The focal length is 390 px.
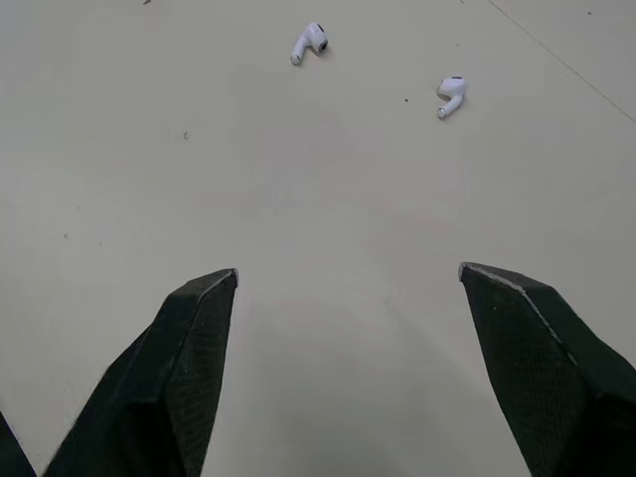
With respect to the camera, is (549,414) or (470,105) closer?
(549,414)

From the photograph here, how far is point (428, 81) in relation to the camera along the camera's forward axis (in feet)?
0.784

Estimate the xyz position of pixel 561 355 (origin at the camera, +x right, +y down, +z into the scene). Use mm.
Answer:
(39, 18, 62)

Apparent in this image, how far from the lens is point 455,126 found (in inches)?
9.11

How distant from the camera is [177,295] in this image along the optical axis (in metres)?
0.076

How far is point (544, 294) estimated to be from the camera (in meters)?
0.074

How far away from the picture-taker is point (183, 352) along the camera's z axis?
64mm

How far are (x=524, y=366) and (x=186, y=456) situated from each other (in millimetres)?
62

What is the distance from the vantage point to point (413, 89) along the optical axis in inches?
9.33

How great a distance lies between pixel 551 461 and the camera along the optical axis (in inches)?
2.59

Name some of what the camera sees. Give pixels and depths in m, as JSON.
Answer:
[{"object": "earbuds", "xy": [309, 41], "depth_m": 0.230}]

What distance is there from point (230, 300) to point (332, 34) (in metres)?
0.210

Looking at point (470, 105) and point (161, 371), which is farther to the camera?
point (470, 105)

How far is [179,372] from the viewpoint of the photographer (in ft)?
0.203

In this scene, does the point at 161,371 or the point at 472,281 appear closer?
the point at 161,371

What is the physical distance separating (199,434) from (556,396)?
2.44 inches

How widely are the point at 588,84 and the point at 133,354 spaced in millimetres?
317

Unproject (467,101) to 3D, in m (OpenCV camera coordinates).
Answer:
(0.092, -0.086, 0.237)
